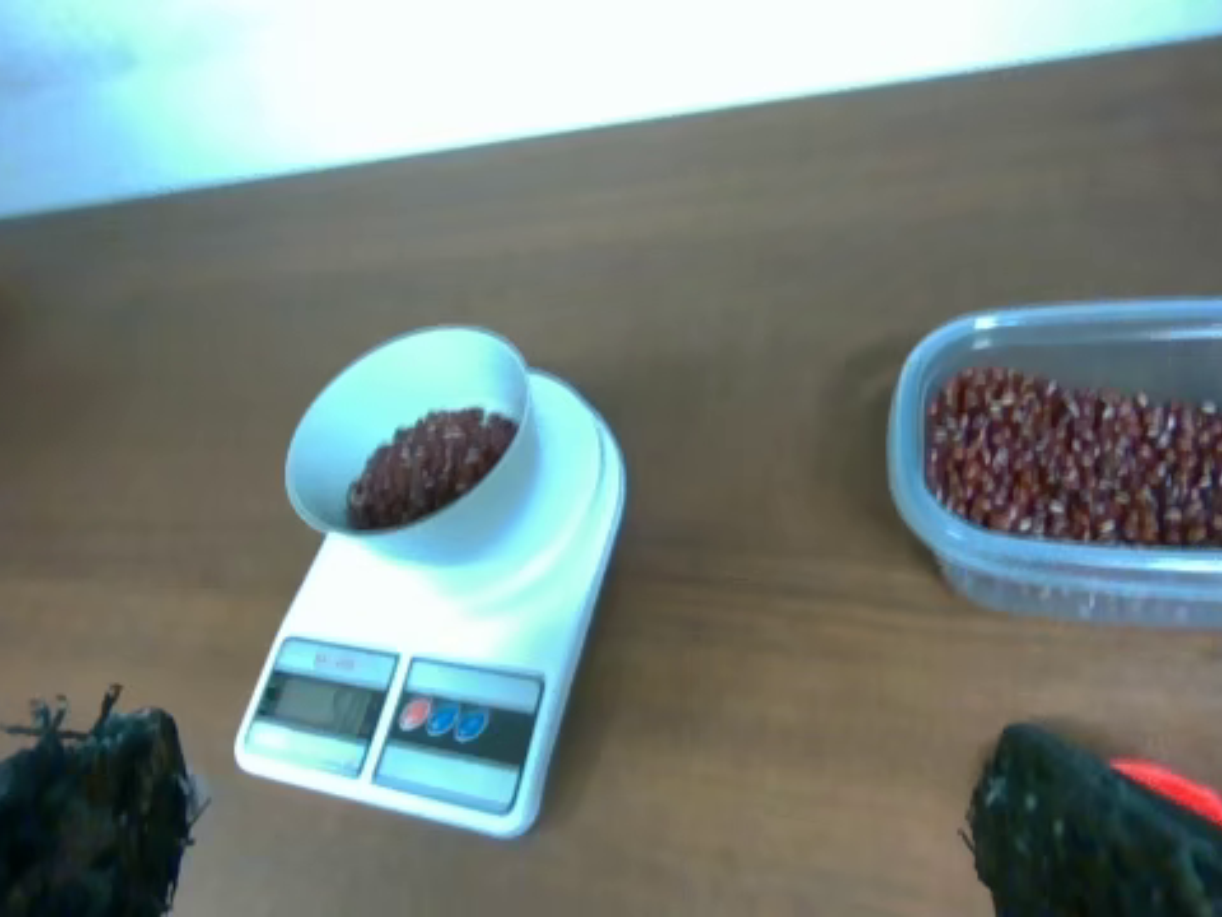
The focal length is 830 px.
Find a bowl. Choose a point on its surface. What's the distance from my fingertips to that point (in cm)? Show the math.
Where the fingertips would meet: pixel (592, 760), depth ≈ 9.5 cm
Bowl: pixel (1192, 352), depth ≈ 31.2 cm
Ahead = object depth - fingertip depth = 31.2 - 9.5 = 21.7 cm
Right of the fingertips ≈ 22.9 cm
Down from the fingertips ≈ -7.5 cm
Straight-line distance = sqrt(ahead^2 + right^2 + down^2) = sqrt(21.7^2 + 22.9^2 + (-7.5)^2) = 32.4 cm
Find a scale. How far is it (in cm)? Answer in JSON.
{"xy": [406, 709], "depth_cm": 36.2}
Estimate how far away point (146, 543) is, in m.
0.51
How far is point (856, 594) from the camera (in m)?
0.35
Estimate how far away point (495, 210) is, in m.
0.62
